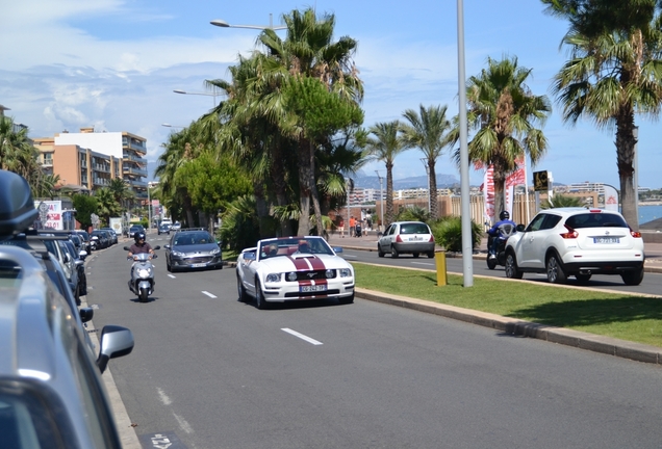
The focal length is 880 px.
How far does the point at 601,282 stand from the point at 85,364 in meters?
19.2

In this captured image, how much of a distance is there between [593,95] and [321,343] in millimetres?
17976

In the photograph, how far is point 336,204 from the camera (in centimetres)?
3544

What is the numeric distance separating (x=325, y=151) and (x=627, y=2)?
22873mm

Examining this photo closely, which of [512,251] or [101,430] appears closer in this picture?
[101,430]

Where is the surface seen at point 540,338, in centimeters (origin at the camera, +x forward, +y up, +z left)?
(1176, -153, -282)

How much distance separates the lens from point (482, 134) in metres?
37.4

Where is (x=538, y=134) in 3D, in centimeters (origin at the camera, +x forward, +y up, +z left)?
(3788, 390, -899)

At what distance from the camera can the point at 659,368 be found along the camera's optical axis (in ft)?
30.5

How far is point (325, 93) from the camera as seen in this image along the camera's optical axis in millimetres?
30281

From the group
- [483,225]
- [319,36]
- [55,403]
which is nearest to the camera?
[55,403]

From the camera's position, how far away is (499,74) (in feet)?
122

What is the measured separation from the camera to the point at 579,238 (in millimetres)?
18484

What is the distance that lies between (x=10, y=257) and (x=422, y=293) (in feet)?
49.9

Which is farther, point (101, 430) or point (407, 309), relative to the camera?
point (407, 309)

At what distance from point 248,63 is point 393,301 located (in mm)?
20920

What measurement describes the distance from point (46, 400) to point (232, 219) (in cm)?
4250

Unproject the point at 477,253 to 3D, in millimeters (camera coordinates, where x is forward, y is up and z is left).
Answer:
(38156, -1248, -6377)

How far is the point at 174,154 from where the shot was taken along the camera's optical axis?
66875 mm

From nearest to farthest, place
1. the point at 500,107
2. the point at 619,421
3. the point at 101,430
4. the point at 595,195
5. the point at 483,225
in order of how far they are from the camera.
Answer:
the point at 101,430, the point at 619,421, the point at 500,107, the point at 483,225, the point at 595,195

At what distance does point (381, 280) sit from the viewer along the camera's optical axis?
22.2 metres

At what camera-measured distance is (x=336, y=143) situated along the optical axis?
3391 centimetres

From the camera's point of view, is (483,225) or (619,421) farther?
(483,225)
